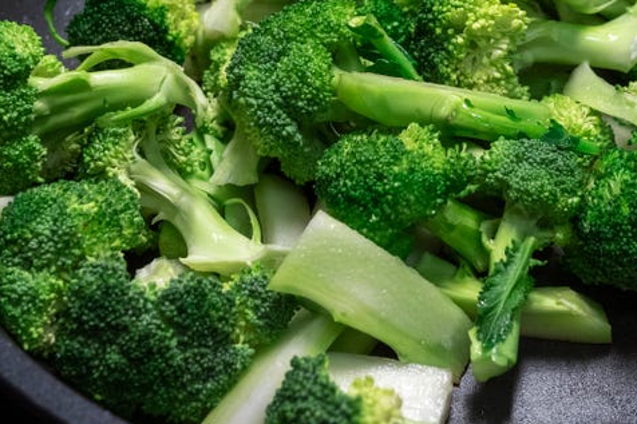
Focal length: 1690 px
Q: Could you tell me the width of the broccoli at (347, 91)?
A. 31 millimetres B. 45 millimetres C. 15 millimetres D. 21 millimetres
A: B
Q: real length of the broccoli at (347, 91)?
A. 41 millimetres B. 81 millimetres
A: B
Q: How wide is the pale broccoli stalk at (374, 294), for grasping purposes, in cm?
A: 2.0 centimetres
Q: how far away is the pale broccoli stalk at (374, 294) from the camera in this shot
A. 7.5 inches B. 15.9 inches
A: B
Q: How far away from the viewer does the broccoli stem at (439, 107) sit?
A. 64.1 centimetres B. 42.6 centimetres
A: B
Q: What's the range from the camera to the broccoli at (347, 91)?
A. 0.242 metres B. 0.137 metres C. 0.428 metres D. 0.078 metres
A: C
